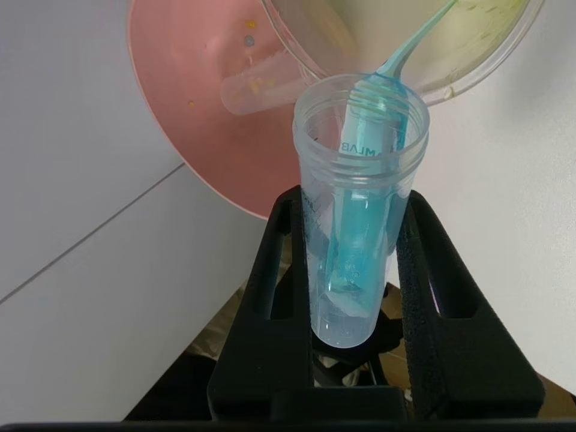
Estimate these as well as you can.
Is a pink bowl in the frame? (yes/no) yes
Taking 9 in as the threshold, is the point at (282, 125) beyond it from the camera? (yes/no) yes
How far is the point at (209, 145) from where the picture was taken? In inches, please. about 11.0 in
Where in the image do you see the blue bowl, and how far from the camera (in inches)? No blue bowl in view, so I can't say.
